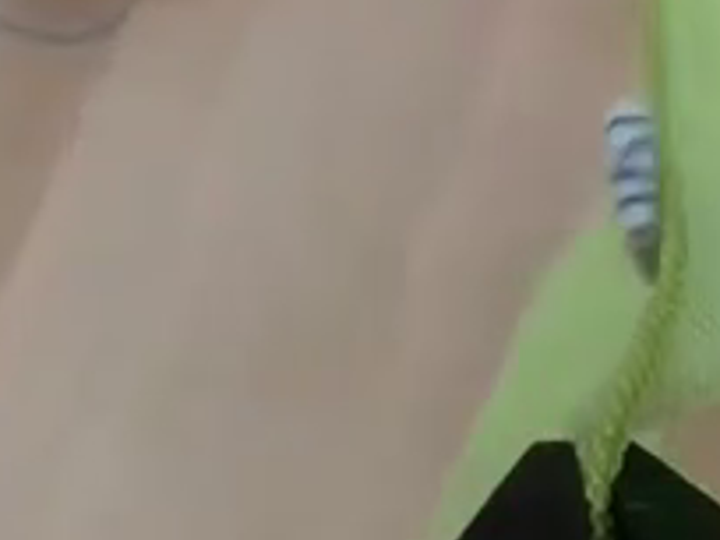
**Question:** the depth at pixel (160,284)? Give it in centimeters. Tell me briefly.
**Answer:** 42.7 centimetres.

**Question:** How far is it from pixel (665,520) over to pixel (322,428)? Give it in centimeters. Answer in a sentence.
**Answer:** I'd say 32.4 centimetres.

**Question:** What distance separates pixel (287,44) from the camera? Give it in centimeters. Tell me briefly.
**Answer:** Close to 45.7 centimetres.

